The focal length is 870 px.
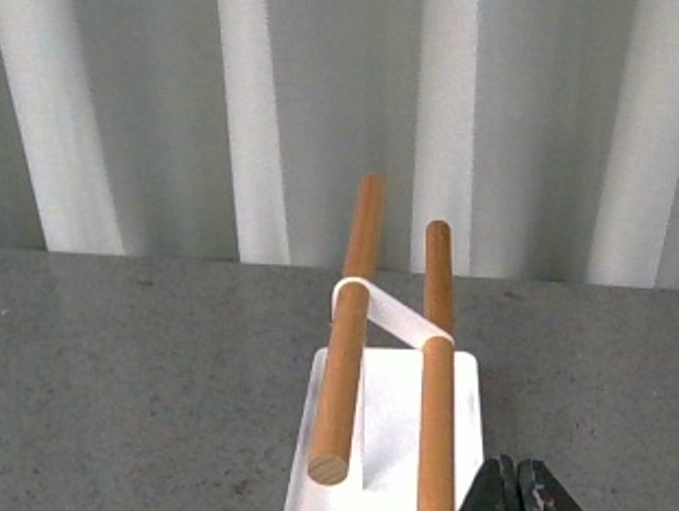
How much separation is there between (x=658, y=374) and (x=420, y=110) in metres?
0.254

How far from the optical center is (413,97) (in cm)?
64.2

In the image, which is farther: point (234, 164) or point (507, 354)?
point (234, 164)

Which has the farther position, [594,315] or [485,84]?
[594,315]

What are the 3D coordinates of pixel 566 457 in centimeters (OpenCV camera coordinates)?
(13.6, 12.1, 50.5)

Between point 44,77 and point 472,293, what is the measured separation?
0.350 m

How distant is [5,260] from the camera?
727mm

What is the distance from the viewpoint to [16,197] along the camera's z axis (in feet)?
2.470

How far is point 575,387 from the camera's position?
568mm

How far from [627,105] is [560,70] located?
54 millimetres

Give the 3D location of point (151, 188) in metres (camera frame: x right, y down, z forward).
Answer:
(-0.148, -0.052, 0.717)

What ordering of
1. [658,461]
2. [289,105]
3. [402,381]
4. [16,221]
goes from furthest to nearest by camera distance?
[16,221] → [289,105] → [402,381] → [658,461]

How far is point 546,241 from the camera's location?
0.693 meters

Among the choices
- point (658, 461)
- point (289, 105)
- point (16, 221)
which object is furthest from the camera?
point (16, 221)

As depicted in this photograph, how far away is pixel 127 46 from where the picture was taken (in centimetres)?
65.6

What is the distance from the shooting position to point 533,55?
60.0 centimetres

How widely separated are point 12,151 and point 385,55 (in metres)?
0.312

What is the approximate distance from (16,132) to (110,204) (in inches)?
3.75

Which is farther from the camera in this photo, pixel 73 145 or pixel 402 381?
pixel 73 145

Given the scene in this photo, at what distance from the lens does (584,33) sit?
1.983 feet

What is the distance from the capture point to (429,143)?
0.650m

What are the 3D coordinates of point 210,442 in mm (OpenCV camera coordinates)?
(-76, 112, 523)

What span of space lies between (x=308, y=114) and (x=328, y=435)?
1.213 feet
